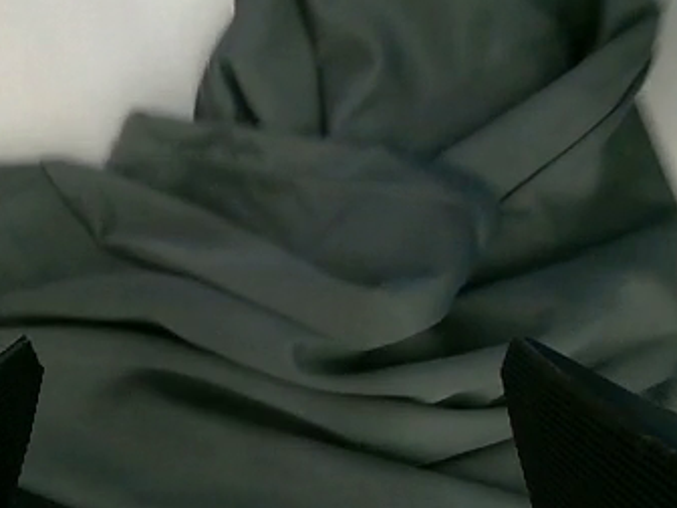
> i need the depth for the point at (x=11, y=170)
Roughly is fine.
approximately 10 in
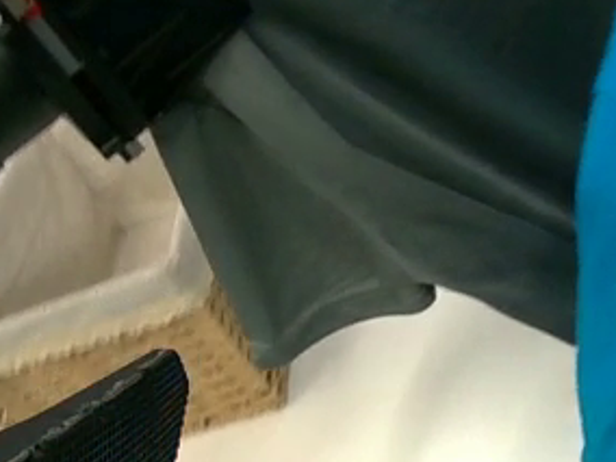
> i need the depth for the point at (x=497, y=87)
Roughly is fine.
approximately 15 in
